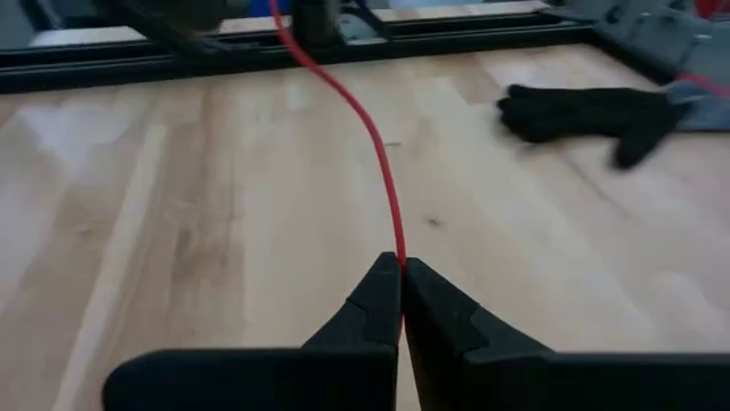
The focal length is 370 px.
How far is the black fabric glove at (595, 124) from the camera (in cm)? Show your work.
Actual size ≈ 14.4 cm
Edges: (502, 111), (666, 134)
Size in pixels = sqrt((666 - 502)^2 + (134 - 111)^2) = 166 px
Depth = focal length * actual size / size in pixels = 370 * 14.4 / 166 = 32.1 cm
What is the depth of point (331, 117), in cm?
35.4
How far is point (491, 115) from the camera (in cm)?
35.8
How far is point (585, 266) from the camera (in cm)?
23.2
